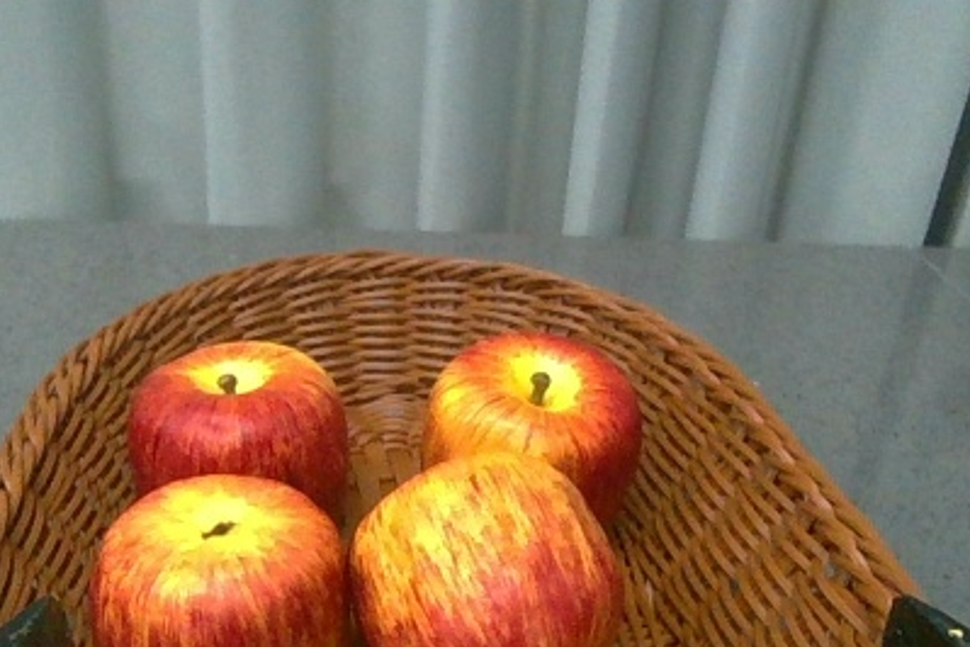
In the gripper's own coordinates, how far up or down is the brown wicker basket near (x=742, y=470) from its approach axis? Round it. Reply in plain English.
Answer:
Go 0.10 m down.
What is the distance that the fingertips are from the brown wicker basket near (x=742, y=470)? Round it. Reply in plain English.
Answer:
0.23 m.
